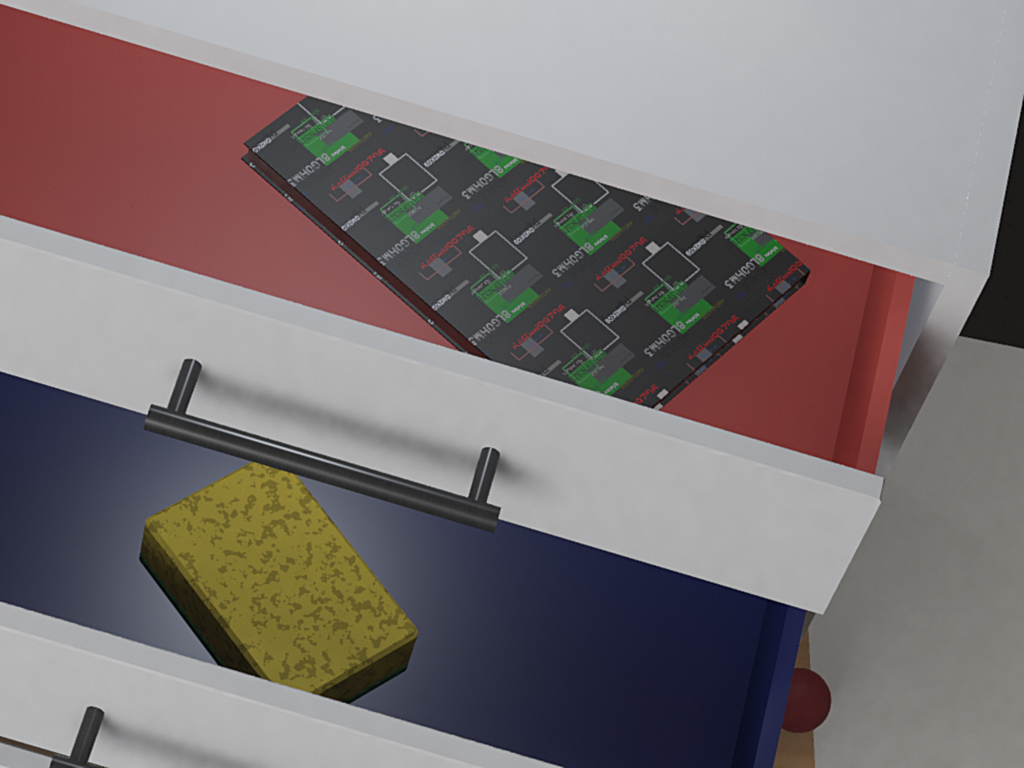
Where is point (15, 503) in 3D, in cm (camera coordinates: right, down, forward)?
(-22.0, 5.3, 153.1)

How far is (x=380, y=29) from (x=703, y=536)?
24.8 centimetres

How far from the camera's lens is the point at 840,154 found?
1436mm

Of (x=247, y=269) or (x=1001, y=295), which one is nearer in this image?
(x=247, y=269)

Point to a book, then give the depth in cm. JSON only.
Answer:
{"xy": [528, 252], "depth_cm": 150.0}

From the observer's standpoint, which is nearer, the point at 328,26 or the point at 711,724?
the point at 328,26

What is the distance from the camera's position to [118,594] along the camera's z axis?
1.515 m

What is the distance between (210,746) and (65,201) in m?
0.244

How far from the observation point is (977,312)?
3100 mm

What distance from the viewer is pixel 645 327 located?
4.888ft

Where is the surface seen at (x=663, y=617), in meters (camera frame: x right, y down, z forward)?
(0.068, 0.105, 1.558)

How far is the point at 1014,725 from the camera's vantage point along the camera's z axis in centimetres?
197.4

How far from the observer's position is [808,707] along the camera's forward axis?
6.292ft

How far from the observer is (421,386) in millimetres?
1375

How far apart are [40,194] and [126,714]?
0.230m

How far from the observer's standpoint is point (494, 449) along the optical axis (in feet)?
4.587

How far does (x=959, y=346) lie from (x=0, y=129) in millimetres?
791

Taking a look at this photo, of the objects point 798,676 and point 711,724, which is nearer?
point 711,724
